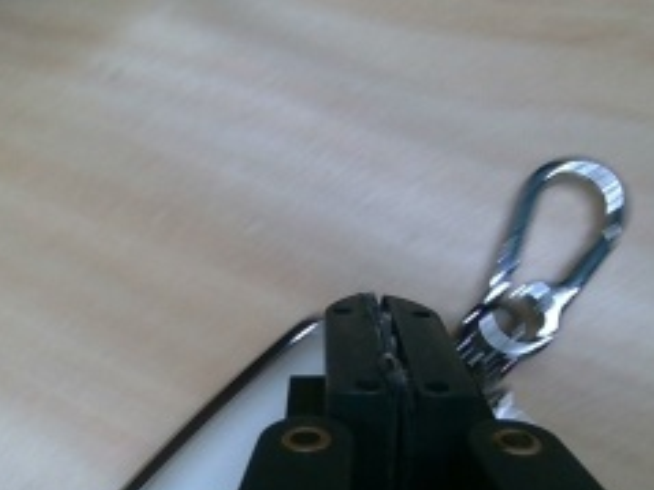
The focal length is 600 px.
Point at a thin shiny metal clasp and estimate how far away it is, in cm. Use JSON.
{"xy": [510, 321], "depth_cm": 12.2}
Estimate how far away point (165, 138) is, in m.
0.128
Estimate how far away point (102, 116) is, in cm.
12.9
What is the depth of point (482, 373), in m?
0.118
